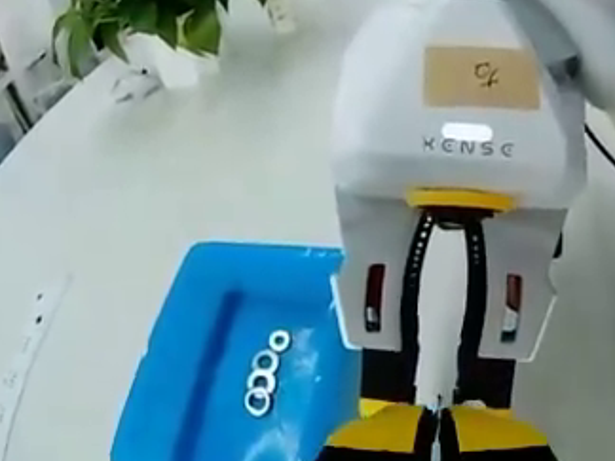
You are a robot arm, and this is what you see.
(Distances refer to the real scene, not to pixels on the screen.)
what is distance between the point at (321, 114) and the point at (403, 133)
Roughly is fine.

401 mm

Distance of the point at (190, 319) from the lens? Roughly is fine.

269 mm

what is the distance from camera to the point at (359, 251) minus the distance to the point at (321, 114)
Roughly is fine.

-310 mm

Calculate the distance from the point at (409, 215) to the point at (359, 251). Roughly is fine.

24 mm

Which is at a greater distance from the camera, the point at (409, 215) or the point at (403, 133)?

the point at (409, 215)

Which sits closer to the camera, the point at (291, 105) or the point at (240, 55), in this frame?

the point at (291, 105)

